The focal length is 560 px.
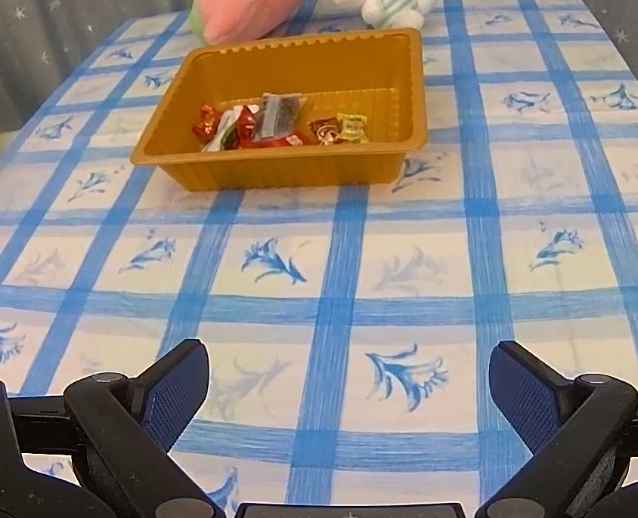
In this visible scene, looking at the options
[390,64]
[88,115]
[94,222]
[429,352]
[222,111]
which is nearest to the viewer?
[429,352]

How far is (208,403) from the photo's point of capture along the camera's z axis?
384 millimetres

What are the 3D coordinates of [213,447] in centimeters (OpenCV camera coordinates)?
(-7.1, 12.6, 35.9)

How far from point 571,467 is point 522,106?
1.836ft

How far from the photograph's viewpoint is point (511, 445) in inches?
12.77

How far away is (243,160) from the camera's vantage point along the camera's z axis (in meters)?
0.480

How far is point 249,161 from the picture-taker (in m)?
0.479

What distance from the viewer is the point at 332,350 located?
399mm

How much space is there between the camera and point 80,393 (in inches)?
3.43

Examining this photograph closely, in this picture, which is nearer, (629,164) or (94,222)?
(629,164)

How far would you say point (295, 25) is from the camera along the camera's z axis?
790mm

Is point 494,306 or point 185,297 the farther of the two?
point 185,297

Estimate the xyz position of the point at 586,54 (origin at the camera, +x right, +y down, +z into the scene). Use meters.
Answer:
(0.333, -0.252, 0.617)

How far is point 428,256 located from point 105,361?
0.270m

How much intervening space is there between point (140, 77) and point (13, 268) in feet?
1.200

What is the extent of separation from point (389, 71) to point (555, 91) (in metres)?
0.189

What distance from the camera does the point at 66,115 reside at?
0.711m

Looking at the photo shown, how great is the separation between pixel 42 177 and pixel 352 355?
0.450 meters

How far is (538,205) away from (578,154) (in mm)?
86

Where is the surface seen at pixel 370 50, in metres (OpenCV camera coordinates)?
(0.055, -0.227, 0.588)

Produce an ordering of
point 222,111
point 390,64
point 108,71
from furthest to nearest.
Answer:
point 108,71, point 222,111, point 390,64

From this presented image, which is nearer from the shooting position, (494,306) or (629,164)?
(494,306)

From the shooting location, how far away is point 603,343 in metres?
0.358
